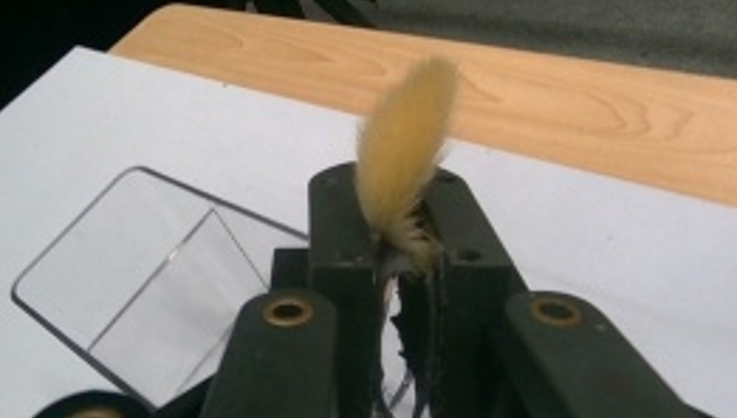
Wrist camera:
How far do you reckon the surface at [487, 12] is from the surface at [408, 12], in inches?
around 8.1 inches
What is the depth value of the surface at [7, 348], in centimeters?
around 31.5 centimeters
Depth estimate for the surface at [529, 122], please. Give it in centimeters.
around 34.8 centimeters
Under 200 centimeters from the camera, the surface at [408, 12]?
yep
